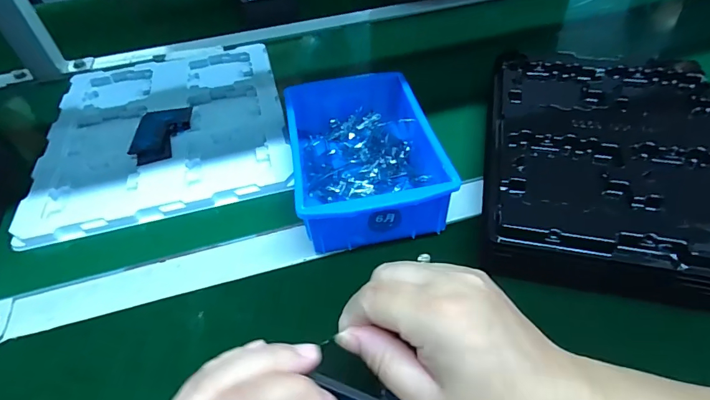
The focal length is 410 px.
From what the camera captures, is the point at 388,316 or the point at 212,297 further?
the point at 212,297

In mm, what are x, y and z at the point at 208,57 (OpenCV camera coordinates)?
(-224, -218, 633)

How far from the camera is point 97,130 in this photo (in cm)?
52.3

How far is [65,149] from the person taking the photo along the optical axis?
1.617 feet

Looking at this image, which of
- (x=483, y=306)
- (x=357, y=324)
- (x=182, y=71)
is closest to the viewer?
(x=483, y=306)

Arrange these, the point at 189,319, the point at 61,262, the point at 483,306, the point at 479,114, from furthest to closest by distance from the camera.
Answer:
the point at 479,114 → the point at 61,262 → the point at 189,319 → the point at 483,306

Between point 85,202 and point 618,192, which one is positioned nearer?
point 618,192

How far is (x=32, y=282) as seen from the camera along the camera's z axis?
1.331ft

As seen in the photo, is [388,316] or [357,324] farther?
[357,324]

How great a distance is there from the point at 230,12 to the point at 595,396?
0.793m

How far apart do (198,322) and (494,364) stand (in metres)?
0.247

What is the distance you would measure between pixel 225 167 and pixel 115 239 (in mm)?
141

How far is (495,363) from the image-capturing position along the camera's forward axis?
16.7 cm

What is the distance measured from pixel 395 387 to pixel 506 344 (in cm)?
5.4

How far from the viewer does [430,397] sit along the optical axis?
177 millimetres

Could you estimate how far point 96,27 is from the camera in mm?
800

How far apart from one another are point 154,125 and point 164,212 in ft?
0.441

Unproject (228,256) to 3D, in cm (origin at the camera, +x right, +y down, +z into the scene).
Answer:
(-11.5, 5.1, 37.3)

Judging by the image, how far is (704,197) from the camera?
1.180 ft

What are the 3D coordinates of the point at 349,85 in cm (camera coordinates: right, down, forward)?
(-0.7, -13.0, 46.9)

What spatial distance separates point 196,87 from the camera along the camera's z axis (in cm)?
57.6

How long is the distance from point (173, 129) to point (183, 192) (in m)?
0.105

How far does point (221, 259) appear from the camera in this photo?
37.0cm
